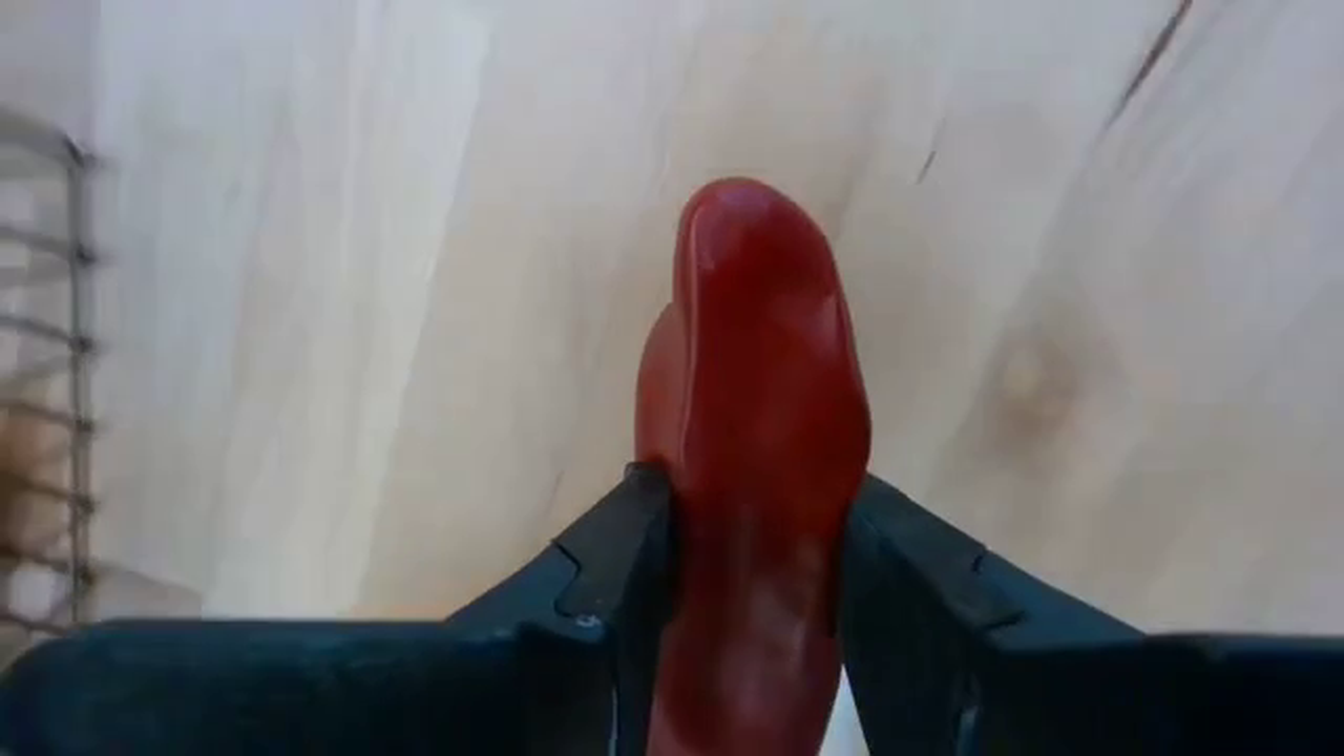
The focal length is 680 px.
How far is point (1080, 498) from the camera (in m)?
0.18
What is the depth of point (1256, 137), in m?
0.15
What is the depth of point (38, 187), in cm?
17.4
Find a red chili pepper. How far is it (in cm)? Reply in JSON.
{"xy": [757, 400], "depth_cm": 9.1}
